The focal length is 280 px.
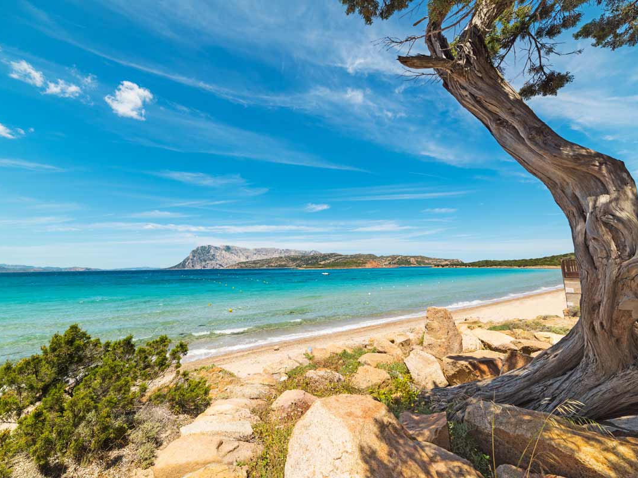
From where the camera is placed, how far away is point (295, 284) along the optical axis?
56.0m

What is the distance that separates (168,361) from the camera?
6218 millimetres

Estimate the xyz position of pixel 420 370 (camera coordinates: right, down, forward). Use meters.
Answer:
(2.49, 3.25, 6.96)

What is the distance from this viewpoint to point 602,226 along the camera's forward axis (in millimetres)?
3371

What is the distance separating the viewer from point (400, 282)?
205ft

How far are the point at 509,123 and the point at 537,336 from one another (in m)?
8.52

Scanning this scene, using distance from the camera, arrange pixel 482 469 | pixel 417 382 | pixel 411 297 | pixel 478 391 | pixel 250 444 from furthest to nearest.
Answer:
pixel 411 297
pixel 417 382
pixel 478 391
pixel 250 444
pixel 482 469

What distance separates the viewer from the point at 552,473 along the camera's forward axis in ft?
9.34

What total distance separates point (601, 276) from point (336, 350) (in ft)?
28.3

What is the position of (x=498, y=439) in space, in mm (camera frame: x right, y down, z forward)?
(2097, 2353, 3305)

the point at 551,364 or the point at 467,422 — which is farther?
the point at 551,364

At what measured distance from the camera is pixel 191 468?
3.63m

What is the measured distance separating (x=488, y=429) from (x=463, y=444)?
376 mm

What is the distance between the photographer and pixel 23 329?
18.8m

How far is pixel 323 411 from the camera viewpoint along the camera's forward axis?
3090 millimetres

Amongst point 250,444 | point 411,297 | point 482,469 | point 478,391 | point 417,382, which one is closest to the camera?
point 482,469

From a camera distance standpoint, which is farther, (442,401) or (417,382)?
(417,382)

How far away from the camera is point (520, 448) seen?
10.3 feet

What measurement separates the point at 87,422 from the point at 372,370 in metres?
5.77

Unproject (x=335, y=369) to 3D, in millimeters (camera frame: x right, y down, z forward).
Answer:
(493, 4022, 8650)

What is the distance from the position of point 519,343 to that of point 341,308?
1835 centimetres

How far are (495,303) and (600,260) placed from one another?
28.8 m

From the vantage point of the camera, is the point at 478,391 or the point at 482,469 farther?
the point at 478,391
